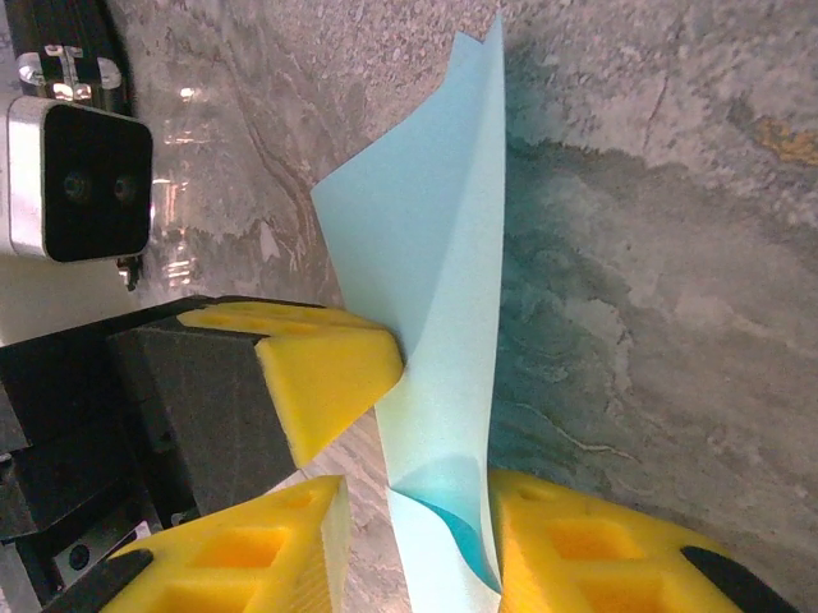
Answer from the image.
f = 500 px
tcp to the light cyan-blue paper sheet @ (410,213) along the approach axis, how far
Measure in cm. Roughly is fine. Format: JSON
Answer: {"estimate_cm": 6}
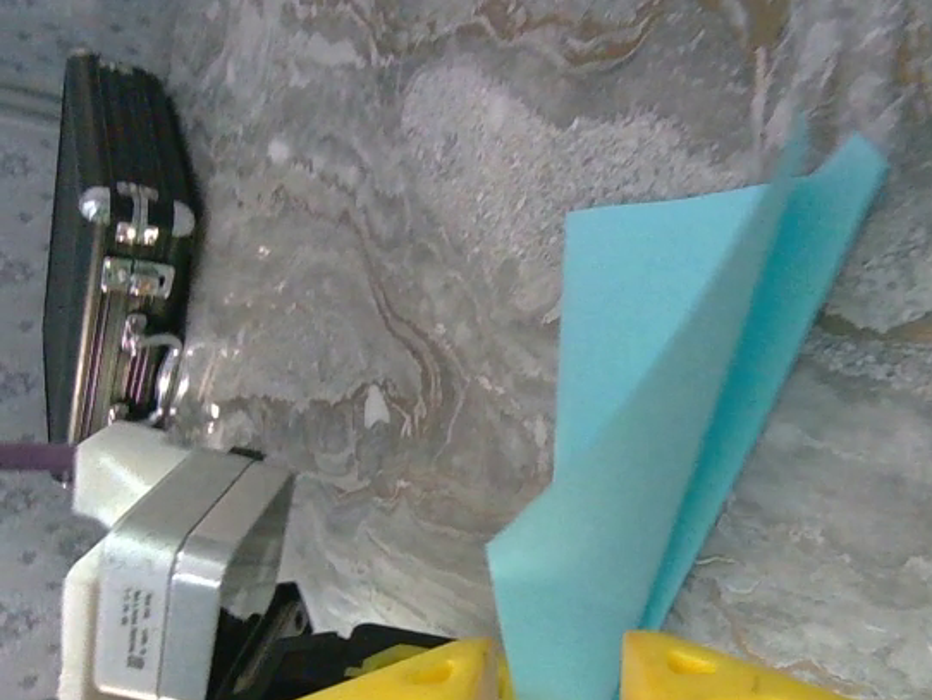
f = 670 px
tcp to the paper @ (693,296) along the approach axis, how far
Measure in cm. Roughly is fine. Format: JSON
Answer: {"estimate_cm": 9}
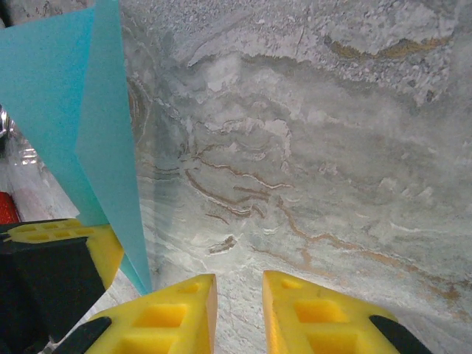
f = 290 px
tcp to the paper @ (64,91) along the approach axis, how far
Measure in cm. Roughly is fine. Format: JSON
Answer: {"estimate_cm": 9}
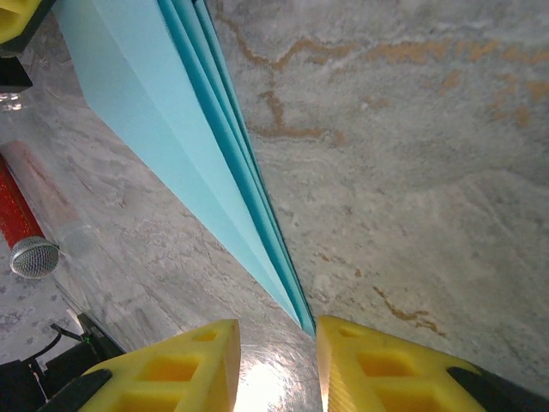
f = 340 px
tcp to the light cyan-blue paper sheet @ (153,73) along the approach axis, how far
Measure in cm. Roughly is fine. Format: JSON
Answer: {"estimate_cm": 4}
